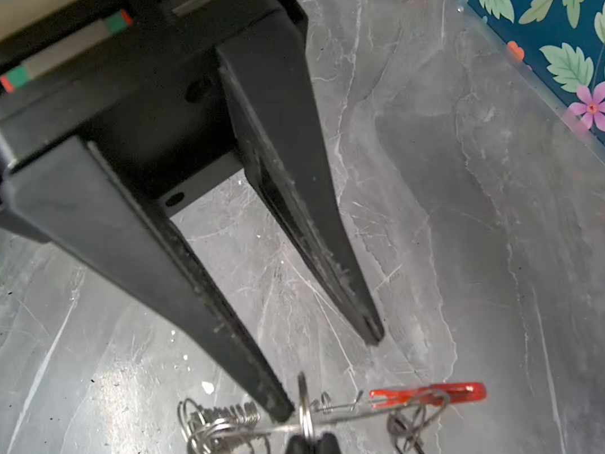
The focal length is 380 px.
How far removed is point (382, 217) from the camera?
16.96 inches

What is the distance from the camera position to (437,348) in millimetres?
372

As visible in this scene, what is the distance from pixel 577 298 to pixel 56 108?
465 mm

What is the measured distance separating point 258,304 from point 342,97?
0.275 m

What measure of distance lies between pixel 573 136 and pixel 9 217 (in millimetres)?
566

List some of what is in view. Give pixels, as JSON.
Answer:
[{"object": "small silver ring", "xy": [305, 413]}]

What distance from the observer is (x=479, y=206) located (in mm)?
434

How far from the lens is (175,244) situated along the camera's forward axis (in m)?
0.096

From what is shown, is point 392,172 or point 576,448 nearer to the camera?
point 576,448

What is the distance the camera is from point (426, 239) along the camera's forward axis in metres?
0.419

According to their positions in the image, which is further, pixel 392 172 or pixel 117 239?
pixel 392 172

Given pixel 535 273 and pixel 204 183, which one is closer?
pixel 204 183

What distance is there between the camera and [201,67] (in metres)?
0.094

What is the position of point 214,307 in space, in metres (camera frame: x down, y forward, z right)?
(0.018, 0.090, -0.020)

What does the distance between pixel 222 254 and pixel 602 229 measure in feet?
1.385

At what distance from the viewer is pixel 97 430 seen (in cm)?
35.0

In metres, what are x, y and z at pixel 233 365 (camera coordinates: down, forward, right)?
(0.031, 0.091, -0.016)

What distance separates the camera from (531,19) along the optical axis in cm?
50.9
